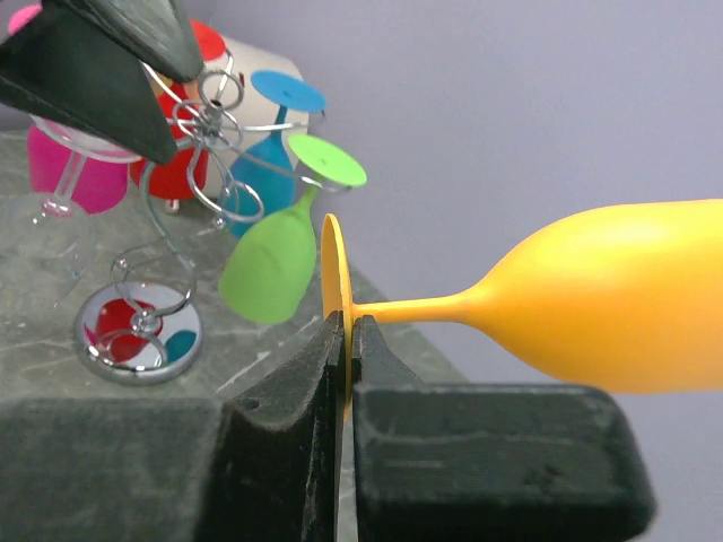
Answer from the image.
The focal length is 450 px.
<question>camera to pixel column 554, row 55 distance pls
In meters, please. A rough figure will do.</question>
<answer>0.55 m or so.</answer>
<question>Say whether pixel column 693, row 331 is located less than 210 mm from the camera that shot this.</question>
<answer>Yes.</answer>
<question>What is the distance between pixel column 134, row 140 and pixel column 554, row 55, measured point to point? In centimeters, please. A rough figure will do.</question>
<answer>About 53 cm.</answer>
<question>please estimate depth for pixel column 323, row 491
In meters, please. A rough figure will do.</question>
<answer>About 0.07 m.</answer>
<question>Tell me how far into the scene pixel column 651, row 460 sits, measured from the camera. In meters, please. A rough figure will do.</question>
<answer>Close to 0.66 m.</answer>
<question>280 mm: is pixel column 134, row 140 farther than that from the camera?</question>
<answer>No.</answer>
